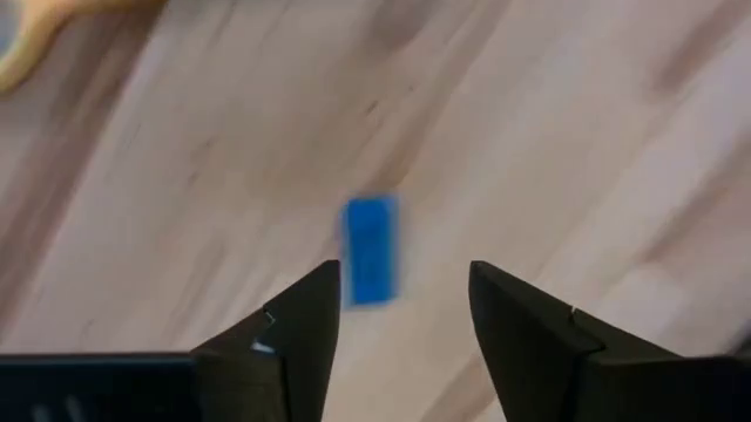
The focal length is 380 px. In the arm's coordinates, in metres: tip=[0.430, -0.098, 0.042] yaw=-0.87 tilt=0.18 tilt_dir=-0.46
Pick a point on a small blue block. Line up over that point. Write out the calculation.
Small blue block: at (372, 249)
Where the gripper would land: (383, 226)
Offset right in the image ≈ -0.005 m
Offset up in the image ≈ -0.010 m
Image right, in the arm's axes = (cos(yaw), sin(yaw)) = (cos(-0.87), sin(-0.87)) = (0.645, -0.764)
Image up, in the arm's axes = (-sin(yaw), cos(yaw)) = (0.764, 0.645)
Move = offset right × image right + offset up × image up = -0.005 × (0.645, -0.764) + (-0.010) × (0.764, 0.645) = (-0.011, -0.003) m
New position = tip + move = (0.430, -0.098) + (-0.011, -0.003) = (0.419, -0.101) m
Distance to move = √((-0.011)² + (-0.003)²) = 0.011 m
Lined up before moving (within 0.02 m)? 0.011 < 0.02, so yes
